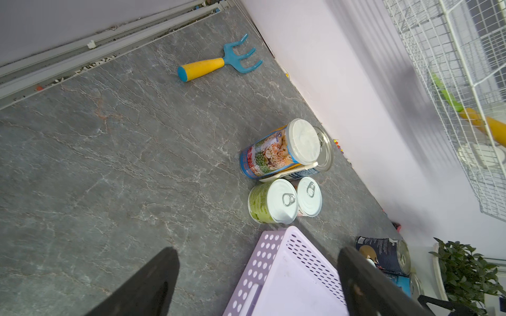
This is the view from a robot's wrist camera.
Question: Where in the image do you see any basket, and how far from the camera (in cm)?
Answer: column 263, row 254, 29.9 centimeters

